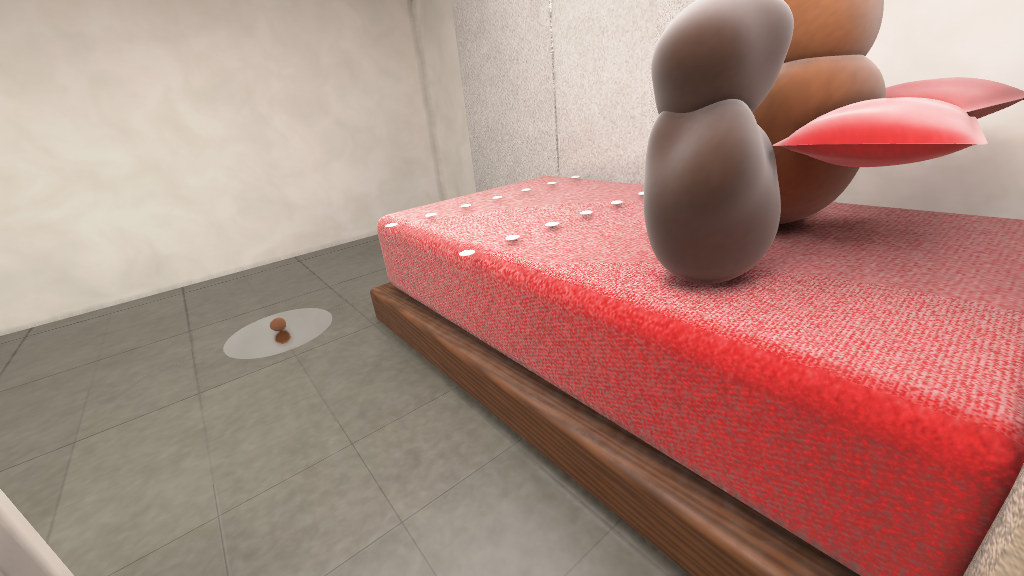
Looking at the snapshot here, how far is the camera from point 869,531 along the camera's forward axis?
29.21 inches

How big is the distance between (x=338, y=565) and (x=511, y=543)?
0.50 metres

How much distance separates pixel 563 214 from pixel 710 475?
1221 mm

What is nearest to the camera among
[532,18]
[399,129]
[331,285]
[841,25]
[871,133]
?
[871,133]

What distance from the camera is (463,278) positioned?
5.388ft

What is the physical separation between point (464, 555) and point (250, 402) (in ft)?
4.38

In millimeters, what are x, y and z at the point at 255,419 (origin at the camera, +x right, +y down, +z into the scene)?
(-1120, 574, 1802)

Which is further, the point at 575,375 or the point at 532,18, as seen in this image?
the point at 532,18

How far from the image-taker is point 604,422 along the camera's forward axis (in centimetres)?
128.1

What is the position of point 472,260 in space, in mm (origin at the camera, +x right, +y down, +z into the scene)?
(-149, -104, 1561)

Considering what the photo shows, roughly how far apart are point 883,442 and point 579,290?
699mm

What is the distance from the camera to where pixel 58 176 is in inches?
113.61

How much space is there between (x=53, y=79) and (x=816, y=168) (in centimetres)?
436.6

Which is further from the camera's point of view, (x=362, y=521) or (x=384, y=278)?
(x=384, y=278)

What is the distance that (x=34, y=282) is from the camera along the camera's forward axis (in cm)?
294.7

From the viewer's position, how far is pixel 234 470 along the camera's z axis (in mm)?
1543

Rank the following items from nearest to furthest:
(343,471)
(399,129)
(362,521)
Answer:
(362,521) < (343,471) < (399,129)

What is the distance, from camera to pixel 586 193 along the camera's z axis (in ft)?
7.37

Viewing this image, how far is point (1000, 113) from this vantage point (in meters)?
1.47

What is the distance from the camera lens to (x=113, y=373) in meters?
2.28

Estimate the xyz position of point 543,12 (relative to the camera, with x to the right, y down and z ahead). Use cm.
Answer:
(20.6, -180.2, 269.9)

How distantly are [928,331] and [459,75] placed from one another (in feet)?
12.69

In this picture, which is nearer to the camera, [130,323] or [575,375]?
[575,375]
